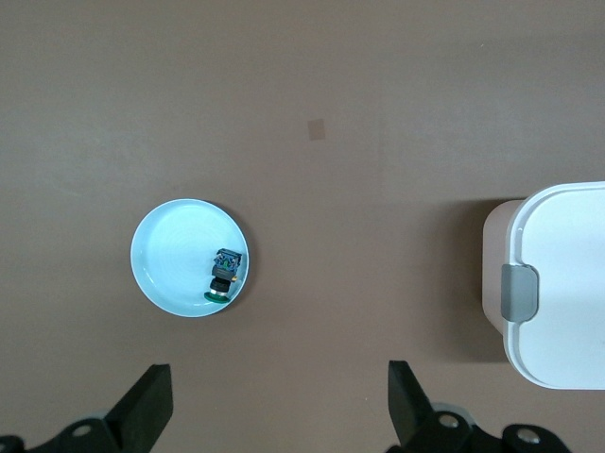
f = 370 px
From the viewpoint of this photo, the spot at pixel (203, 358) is 0.594 metres away.
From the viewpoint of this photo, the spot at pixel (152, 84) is 0.550 metres away.
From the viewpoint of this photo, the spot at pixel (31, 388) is 0.616 metres away.
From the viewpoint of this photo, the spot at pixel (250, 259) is 0.572 metres away.
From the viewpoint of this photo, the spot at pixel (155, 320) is 0.592 metres away.
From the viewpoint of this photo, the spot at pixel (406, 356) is 0.575 metres away.
